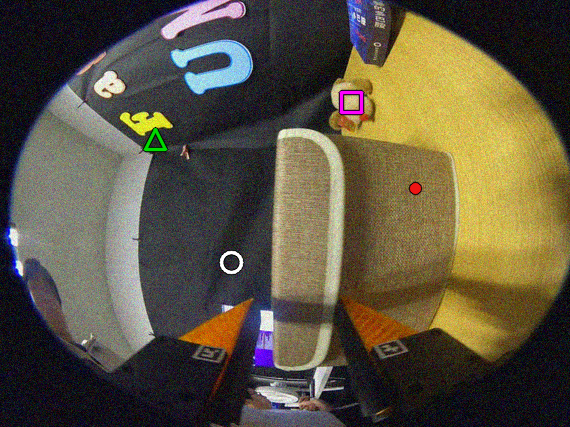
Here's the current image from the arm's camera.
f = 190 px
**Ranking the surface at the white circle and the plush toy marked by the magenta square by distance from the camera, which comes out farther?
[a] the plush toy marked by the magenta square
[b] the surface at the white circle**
[b]

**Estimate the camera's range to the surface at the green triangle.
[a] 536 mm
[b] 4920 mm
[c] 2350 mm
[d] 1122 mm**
[d]

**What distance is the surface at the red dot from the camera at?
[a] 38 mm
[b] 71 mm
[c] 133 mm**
[c]

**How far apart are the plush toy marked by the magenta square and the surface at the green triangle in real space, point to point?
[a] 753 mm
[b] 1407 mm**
[b]

